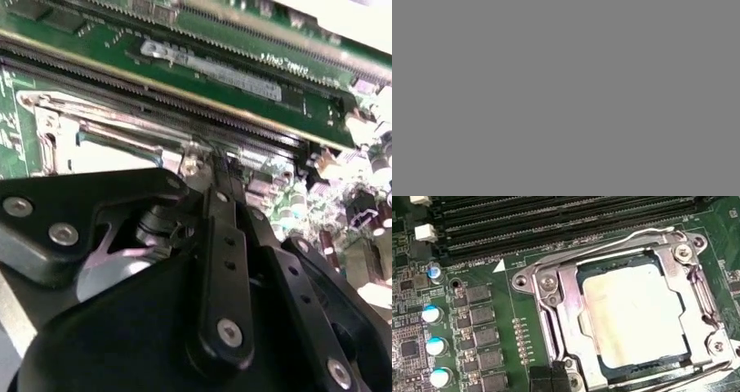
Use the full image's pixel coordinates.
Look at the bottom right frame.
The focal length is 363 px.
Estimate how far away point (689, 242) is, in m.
0.182
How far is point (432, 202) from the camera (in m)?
0.182
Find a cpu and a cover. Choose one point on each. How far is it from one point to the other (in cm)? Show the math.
Cpu: pixel (636, 309), depth ≈ 16.8 cm
Cover: pixel (577, 334), depth ≈ 16.6 cm
Offset across the image ≈ 3.0 cm
Depth offset = 16.8 - 16.6 = 0.2 cm
Straight-line distance = √(offset across the image² + depth offset²) = √(3.0² + 0.2²) = 3.0 cm
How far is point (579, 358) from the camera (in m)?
0.163
